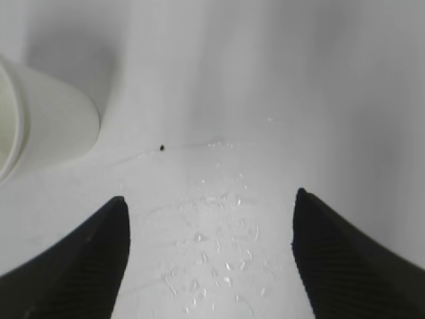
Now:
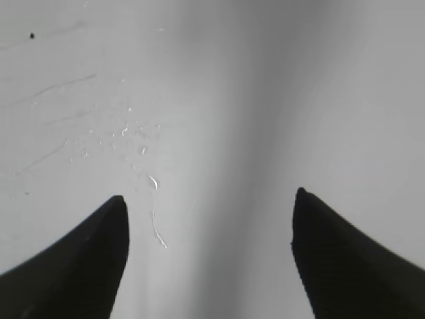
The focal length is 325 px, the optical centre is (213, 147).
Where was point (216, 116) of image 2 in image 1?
hidden
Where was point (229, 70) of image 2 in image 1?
[398, 194]
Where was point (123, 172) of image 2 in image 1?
[245, 310]
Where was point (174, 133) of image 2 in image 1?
hidden
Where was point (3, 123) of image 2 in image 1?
hidden
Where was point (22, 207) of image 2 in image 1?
out of view
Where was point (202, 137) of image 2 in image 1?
hidden
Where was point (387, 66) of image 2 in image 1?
out of view
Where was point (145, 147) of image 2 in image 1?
[276, 281]
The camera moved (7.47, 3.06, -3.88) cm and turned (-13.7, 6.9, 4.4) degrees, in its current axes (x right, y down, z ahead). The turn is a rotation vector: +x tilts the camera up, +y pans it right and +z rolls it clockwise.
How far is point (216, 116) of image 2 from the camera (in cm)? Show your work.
In image 1: hidden, so can't triangulate
Estimated depth ≈ 26.0 cm
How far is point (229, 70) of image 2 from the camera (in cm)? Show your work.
In image 1: (398, 194)
Lens distortion: small
Corrected for the turn = (398, 194) rotated by (13.7, -6.9, -4.4) degrees = (349, 103)
Parallax in x = 349 - 229 = 120 px
Pixels from centre = 349 - 213 = 136 px
Depth = (focal length · move right - pixels from centre · move ahead) / parallax = (325 · 7.47 - 136 · (-3.88)) / 120 = (2427.75 - (-527.68)) / 120 = 2955.43 / 120 = 24.6 cm
